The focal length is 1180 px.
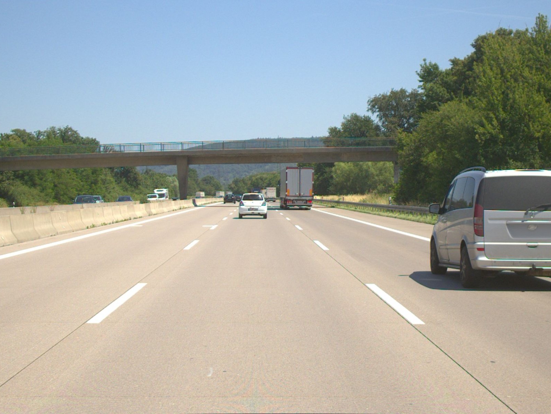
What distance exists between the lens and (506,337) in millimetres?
12537

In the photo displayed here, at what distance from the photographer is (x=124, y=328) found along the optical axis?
13.0 m

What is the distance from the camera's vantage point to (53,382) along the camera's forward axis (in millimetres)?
9391

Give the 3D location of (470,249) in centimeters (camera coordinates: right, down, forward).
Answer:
(320, 69, 1930)

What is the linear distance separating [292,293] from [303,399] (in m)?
8.99

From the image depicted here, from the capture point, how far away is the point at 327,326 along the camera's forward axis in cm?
1341

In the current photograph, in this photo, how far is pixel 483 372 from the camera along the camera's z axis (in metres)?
10.1

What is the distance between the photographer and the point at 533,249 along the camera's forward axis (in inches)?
664

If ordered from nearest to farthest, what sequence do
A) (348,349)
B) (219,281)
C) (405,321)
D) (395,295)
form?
(348,349), (405,321), (395,295), (219,281)

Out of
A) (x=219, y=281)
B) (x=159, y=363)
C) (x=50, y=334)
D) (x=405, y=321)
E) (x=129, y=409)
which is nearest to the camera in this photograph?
(x=129, y=409)

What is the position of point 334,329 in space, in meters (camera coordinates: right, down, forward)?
(0.66, 1.35, 13.06)

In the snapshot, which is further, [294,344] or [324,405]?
[294,344]

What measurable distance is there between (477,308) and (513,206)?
1.62 meters

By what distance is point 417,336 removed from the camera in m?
12.5

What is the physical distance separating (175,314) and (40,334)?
2365mm

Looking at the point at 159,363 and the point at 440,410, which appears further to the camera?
the point at 159,363

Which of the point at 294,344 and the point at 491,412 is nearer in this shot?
the point at 491,412

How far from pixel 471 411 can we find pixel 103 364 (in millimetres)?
3628

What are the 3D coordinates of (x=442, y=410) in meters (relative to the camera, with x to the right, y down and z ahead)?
(1.18, 1.42, 8.31)

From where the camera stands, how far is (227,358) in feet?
35.5

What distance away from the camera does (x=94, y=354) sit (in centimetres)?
1096

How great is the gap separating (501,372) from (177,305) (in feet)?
21.6

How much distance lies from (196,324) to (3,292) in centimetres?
495
